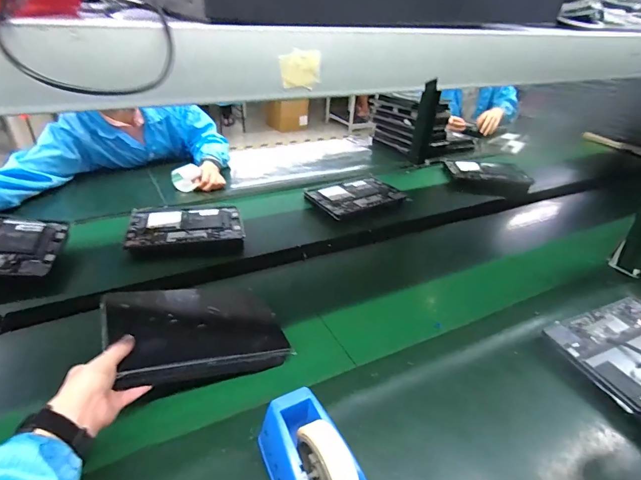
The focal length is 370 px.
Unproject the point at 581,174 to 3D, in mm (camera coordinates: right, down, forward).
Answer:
(1164, -289, 1759)

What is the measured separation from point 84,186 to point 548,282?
1.26 metres

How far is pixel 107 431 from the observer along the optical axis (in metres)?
0.42

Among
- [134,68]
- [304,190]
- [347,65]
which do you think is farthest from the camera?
[304,190]

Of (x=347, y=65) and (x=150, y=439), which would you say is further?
(x=150, y=439)

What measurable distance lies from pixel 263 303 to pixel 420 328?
280 millimetres

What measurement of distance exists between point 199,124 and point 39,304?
75.3 centimetres

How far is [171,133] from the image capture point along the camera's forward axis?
1170 millimetres

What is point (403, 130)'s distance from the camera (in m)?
1.43

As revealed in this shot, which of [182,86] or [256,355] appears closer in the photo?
[182,86]

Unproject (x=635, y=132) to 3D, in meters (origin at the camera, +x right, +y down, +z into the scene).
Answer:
(1.259, -0.427, 1.596)

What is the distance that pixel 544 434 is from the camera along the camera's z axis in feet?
1.70

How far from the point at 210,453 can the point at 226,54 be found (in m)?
0.44

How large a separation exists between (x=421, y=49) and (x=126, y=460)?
0.53m

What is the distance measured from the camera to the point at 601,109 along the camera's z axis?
170.8cm

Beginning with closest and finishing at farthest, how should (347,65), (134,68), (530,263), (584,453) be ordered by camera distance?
(134,68) → (347,65) → (584,453) → (530,263)

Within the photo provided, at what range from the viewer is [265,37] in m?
0.27

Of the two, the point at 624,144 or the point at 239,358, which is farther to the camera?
the point at 624,144

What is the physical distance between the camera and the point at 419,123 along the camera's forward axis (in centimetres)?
128.7

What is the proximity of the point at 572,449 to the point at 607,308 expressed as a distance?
0.34 m

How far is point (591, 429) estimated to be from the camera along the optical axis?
54.3cm

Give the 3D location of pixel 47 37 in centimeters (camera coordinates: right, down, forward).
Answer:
(-15.8, -11.7, 21.3)

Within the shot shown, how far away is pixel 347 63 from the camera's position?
31.8 cm
